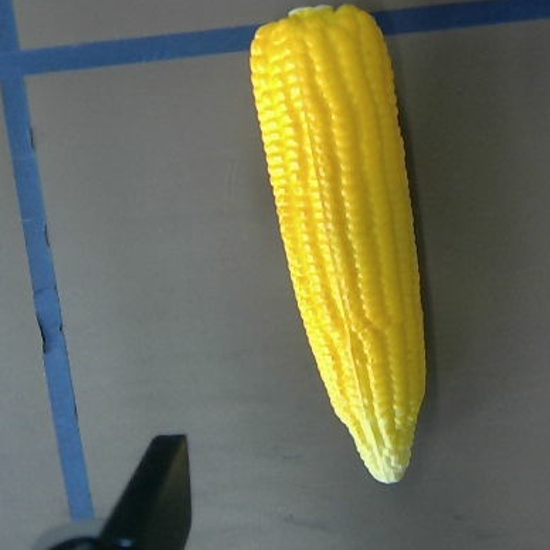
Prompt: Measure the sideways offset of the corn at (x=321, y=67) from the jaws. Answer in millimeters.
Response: left: 16

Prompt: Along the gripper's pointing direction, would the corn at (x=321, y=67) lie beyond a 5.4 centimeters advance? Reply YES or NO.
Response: YES

